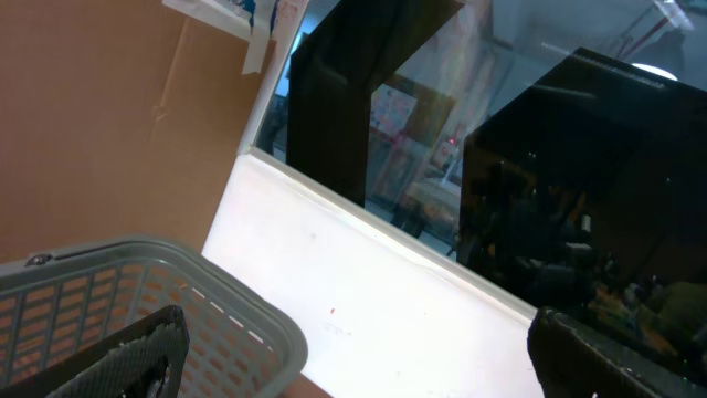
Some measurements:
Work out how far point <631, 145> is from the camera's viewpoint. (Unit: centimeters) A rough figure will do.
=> I'd say 58 centimeters.
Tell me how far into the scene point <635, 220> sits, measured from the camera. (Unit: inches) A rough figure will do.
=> Close to 23 inches.
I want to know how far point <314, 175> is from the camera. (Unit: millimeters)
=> The depth is 782 millimeters.
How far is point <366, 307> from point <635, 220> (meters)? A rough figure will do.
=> 0.49 meters or so.
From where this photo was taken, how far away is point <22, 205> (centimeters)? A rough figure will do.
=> I'd say 46 centimeters.
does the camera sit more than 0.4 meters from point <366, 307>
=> Yes.
